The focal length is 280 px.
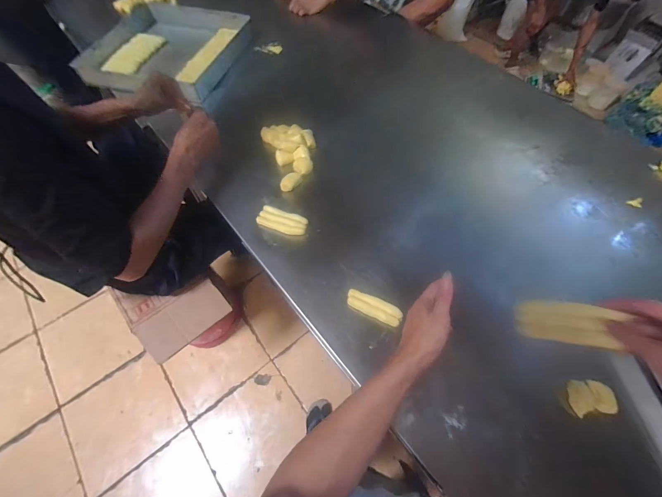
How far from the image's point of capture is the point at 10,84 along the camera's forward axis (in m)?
0.46

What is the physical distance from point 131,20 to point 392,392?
148.7 cm

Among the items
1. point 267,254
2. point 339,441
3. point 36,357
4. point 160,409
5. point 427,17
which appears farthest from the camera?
point 36,357

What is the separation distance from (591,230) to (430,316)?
56.6cm

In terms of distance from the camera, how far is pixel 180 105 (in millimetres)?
671

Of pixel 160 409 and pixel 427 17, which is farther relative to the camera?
pixel 160 409

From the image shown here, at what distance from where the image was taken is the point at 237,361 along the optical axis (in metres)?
1.35

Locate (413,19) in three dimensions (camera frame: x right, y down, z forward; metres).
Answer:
(0.338, -0.934, 1.162)

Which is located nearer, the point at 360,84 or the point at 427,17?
the point at 427,17

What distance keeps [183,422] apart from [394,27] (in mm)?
1907

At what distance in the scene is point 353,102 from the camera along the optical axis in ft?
4.80

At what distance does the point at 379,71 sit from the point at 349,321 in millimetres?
1261

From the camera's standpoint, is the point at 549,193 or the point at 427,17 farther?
the point at 427,17

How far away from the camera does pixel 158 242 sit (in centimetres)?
56.7

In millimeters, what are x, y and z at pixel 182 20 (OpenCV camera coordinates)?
(-555, -851, 1060)

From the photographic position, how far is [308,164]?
712 millimetres

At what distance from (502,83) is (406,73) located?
403mm

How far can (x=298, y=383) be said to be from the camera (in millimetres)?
1313

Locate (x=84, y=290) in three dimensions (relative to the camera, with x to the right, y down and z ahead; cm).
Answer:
(-59.5, 10.2, 68.8)

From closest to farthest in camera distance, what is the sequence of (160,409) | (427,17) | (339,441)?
(339,441), (427,17), (160,409)

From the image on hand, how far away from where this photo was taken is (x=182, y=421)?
1237 mm

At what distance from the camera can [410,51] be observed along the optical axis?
47.94 inches

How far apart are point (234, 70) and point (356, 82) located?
0.63 meters
